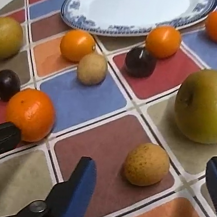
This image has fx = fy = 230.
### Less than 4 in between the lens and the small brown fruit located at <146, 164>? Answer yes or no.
no

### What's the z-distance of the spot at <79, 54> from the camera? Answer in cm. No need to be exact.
22 cm, roughly.

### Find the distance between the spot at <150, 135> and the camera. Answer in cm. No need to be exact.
About 17 cm from the camera.

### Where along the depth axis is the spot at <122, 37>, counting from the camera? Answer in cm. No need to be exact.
That's 25 cm.

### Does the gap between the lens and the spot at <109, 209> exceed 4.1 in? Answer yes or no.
yes

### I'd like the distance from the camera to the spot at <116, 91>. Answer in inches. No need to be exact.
Approximately 8 in.

